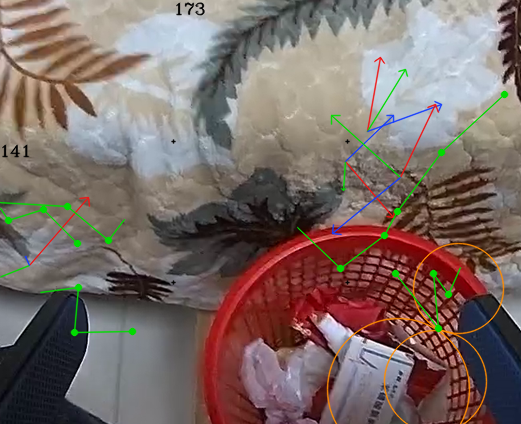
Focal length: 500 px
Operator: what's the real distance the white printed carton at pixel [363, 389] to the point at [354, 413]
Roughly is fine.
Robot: Around 20 mm
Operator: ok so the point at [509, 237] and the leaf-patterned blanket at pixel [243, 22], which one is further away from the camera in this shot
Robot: The point at [509, 237]
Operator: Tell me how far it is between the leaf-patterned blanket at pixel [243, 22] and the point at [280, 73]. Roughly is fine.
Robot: Around 45 mm
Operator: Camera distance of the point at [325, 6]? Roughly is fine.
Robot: Around 316 mm
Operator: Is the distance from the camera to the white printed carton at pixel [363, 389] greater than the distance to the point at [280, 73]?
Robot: Yep
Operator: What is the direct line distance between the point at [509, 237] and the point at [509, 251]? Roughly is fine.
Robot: Around 21 mm
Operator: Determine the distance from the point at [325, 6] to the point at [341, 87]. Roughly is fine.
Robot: Around 67 mm
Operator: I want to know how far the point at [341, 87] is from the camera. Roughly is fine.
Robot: Around 297 mm
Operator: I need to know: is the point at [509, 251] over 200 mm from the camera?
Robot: Yep
